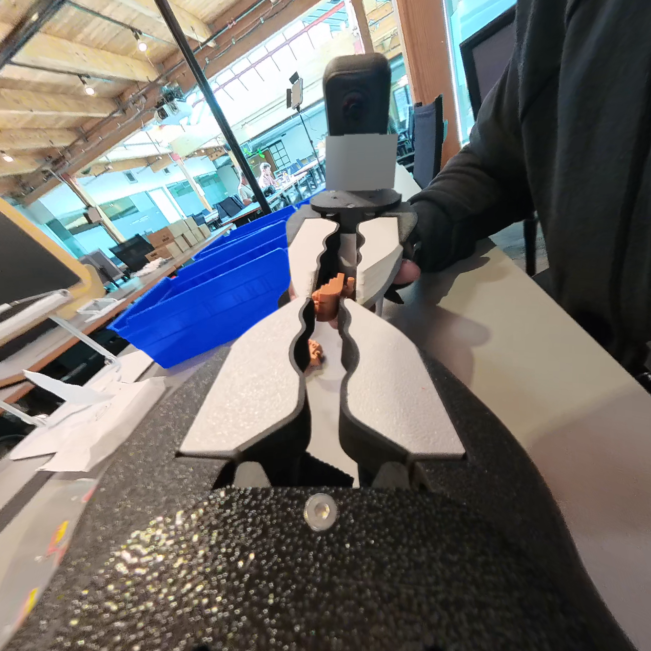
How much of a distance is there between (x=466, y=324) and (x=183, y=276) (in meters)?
0.541

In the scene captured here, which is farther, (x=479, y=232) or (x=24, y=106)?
(x=24, y=106)

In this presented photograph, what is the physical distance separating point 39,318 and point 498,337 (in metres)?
0.656

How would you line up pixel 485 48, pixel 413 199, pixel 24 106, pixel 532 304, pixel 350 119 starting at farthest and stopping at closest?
pixel 24 106
pixel 485 48
pixel 413 199
pixel 532 304
pixel 350 119

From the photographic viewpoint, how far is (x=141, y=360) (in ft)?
1.715

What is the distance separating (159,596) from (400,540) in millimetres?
37

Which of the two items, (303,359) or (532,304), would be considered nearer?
(303,359)

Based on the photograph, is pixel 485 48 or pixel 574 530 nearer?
pixel 574 530

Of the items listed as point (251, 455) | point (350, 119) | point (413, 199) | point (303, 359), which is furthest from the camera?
point (413, 199)

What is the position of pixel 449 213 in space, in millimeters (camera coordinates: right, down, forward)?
(144, -130, 317)

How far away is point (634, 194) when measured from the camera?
5.98 inches

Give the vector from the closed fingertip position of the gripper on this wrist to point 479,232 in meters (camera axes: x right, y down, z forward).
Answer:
(0.195, -0.106, 0.200)

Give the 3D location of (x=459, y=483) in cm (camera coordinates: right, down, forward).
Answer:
(2.8, 3.3, 5.7)

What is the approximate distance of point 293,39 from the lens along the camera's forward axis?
4948 millimetres

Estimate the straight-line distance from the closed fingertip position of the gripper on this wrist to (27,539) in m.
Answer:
0.300

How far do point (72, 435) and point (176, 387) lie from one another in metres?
0.129

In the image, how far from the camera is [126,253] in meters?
2.712

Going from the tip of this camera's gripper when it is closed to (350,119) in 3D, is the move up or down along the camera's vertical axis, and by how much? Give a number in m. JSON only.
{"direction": "up", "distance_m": 0.135}

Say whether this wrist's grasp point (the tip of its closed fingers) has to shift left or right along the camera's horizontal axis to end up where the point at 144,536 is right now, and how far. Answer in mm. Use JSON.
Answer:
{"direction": "left", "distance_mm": 30}

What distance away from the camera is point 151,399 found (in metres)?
0.363

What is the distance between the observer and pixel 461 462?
0.061m

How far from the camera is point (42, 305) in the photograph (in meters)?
0.451

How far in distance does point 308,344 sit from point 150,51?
6.701 metres

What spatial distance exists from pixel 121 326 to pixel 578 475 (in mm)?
521

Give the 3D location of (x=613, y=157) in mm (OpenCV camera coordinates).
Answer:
(168, -98, 160)

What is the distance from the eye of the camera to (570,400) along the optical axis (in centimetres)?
17.0

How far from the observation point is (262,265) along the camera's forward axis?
36.9 centimetres
